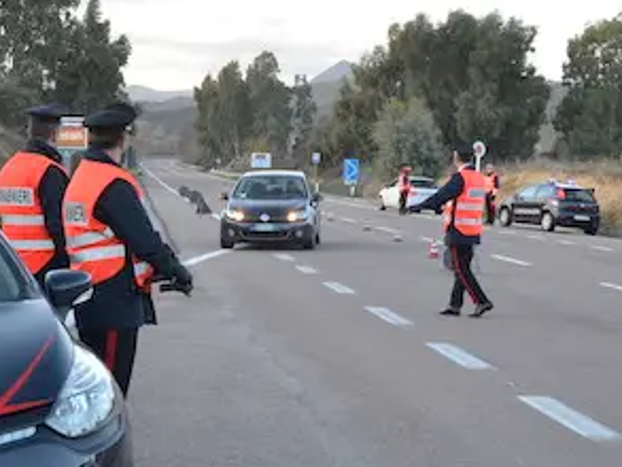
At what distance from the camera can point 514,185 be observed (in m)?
67.7

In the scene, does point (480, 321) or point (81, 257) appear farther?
point (480, 321)

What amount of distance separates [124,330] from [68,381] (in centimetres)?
199

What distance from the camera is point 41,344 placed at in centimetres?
466

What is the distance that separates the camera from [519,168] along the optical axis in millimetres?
71438

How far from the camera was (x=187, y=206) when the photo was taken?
177ft

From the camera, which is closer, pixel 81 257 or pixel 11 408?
pixel 11 408

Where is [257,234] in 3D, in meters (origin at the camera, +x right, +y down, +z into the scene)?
(-1.03, 0.02, 26.63)

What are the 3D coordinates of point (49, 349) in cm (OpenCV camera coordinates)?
(-89, 39, 465)

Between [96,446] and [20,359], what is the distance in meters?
0.39

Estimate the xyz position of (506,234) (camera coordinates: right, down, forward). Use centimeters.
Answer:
(522, 3, 3733)

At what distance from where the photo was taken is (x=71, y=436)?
4355 mm

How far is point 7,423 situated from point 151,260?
2176mm

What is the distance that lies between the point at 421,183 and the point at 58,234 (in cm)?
5187

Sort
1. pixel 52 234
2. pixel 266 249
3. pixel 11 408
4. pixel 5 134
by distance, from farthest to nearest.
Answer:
1. pixel 5 134
2. pixel 266 249
3. pixel 52 234
4. pixel 11 408

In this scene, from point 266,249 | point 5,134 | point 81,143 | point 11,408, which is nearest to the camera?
point 11,408

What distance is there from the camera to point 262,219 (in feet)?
87.3

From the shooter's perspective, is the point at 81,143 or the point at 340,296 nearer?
the point at 340,296

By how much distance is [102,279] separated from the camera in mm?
6482

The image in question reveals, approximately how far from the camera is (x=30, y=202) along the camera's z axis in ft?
25.5

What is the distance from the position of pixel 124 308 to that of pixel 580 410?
3.72 meters

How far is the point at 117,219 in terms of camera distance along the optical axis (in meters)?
6.36

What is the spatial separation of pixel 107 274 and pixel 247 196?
20992 millimetres
